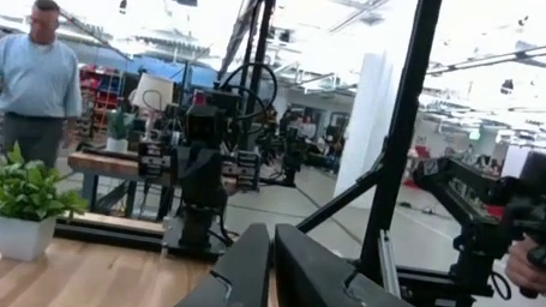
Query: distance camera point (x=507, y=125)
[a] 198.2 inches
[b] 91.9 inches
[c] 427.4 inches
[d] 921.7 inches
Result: [a] 198.2 inches
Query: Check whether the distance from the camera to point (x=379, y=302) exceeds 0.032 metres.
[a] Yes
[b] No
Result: [a] Yes
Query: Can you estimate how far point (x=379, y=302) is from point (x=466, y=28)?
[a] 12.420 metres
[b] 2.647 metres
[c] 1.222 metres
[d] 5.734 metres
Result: [d] 5.734 metres
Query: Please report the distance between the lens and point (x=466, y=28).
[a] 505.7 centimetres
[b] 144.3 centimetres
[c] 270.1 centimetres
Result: [a] 505.7 centimetres
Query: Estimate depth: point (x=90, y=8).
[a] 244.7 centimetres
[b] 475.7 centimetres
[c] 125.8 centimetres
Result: [b] 475.7 centimetres
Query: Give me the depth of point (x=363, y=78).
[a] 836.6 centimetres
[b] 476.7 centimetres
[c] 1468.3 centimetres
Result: [b] 476.7 centimetres
